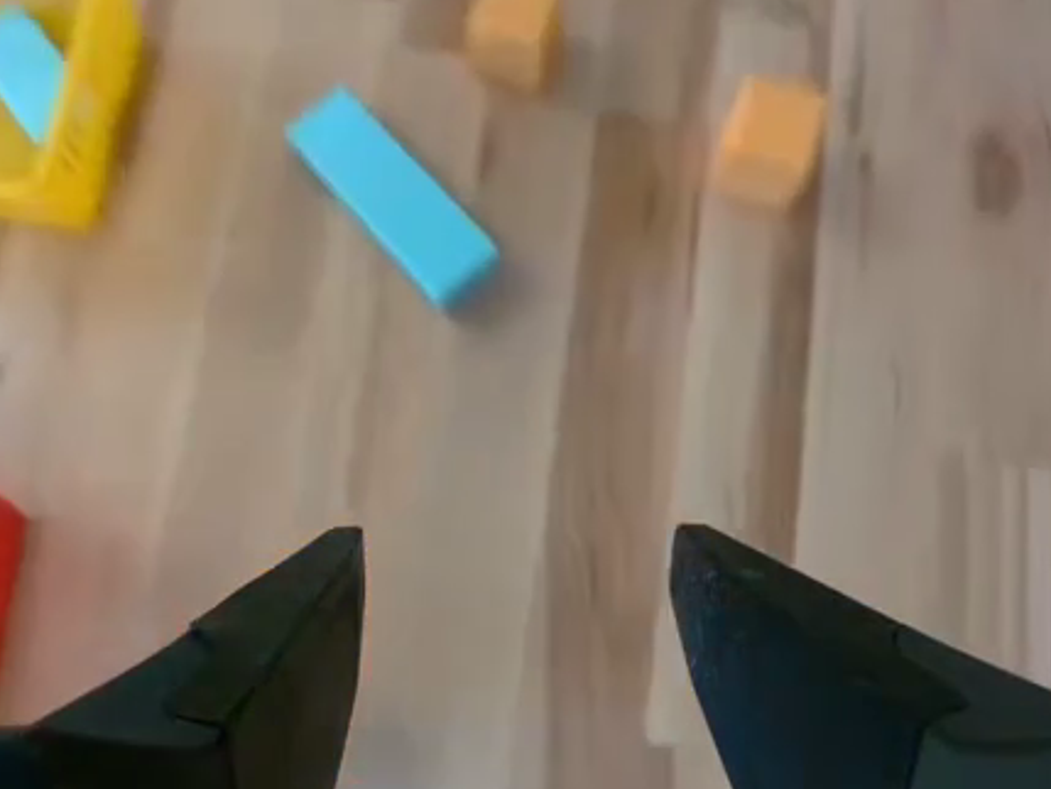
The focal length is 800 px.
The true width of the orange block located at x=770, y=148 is 3.4 centimetres.
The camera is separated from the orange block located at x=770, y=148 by 27.3 centimetres.
